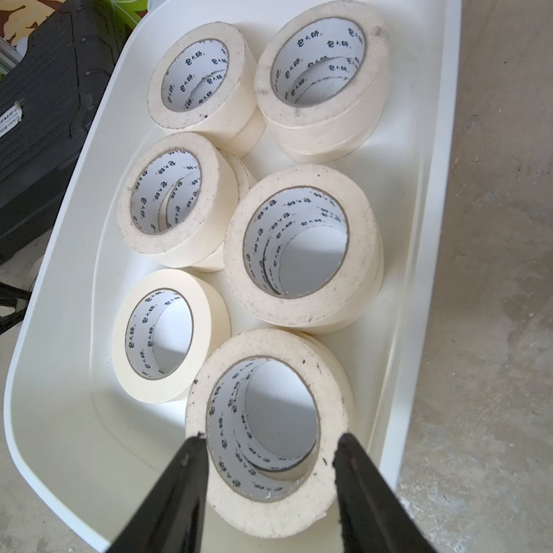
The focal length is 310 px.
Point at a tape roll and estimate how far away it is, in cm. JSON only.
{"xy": [322, 66], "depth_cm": 31.9}
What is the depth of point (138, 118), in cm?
35.9
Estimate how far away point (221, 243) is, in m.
0.29
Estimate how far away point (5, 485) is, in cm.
37.2
